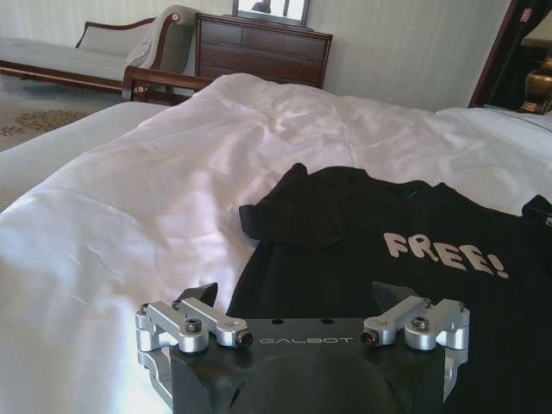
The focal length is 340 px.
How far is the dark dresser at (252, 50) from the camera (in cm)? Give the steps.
Actual span: about 112.7 cm
Endpoints: (196, 45), (328, 57)
Apparent span = sqrt((328 - 196)^2 + (57 - 45)^2) = 133 px
Depth = focal length * actual span / apparent span = 340 * 112.7 / 133 = 288.1 cm
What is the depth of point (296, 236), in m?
0.419
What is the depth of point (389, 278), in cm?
40.3
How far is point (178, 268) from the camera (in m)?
0.357
